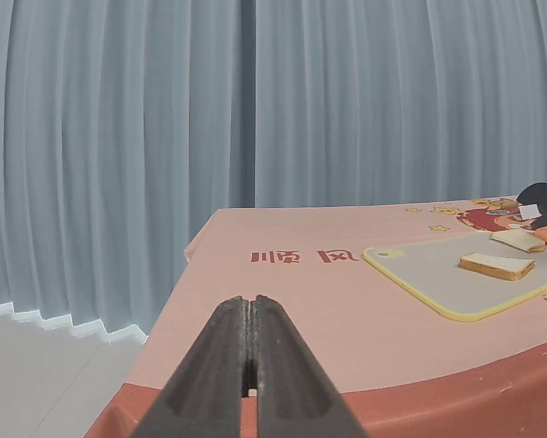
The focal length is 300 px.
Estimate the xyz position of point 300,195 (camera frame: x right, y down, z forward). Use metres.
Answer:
(0.108, -0.094, 1.240)

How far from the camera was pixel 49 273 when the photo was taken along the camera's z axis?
1.274m

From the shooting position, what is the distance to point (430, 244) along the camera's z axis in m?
0.446

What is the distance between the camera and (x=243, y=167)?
3.929ft

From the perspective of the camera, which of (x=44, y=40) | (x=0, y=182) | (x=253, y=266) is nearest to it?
(x=253, y=266)

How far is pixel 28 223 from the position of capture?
1.190 metres

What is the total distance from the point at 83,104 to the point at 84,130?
117 mm

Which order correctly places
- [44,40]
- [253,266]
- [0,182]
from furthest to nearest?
1. [0,182]
2. [44,40]
3. [253,266]

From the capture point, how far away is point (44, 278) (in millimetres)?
1275

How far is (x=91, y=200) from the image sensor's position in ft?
3.941

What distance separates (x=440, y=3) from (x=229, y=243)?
4.752 feet

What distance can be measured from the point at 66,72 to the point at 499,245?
5.107 ft

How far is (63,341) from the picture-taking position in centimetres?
123.7

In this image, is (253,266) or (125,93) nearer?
(253,266)

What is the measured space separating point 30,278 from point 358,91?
1.798 meters

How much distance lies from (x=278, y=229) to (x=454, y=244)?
293 millimetres

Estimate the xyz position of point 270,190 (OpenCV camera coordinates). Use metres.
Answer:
(-0.014, -0.113, 1.204)

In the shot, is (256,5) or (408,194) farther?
(408,194)

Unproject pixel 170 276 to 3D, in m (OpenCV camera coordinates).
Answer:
(-0.445, 0.264, 1.301)

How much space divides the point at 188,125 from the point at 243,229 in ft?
2.415

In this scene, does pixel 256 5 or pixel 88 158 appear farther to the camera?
pixel 88 158

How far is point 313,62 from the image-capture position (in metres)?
1.106

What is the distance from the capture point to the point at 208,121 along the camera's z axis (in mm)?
1135
